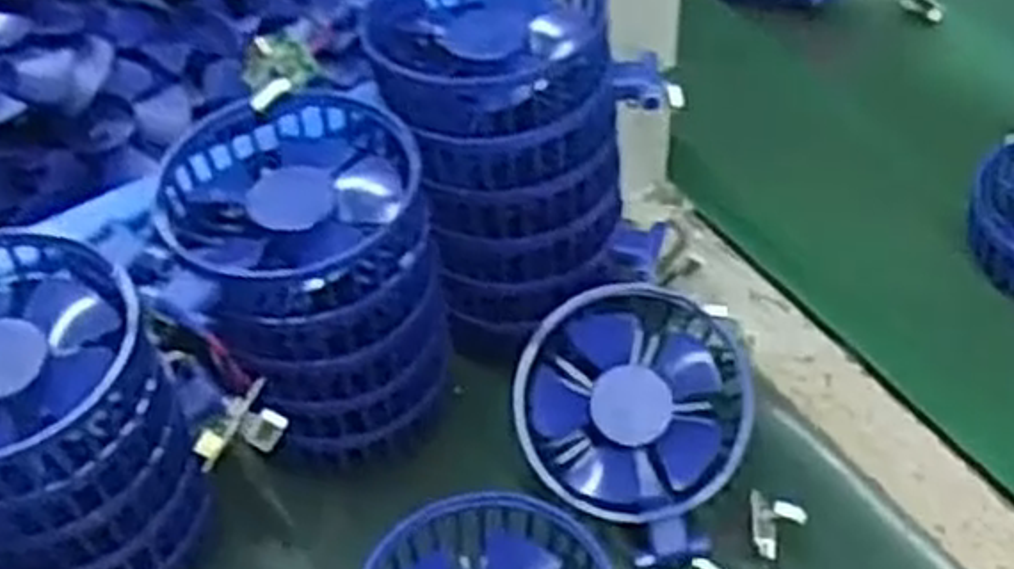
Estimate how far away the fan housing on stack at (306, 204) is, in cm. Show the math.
Edge pixels: (153, 209), (425, 209)
Actual size: about 9.6 cm
Apparent size = 425 - 153 = 272 px
Focal length: about 1300 px
Depth = focal length * actual size / apparent size = 1300 * 9.6 / 272 = 45.9 cm
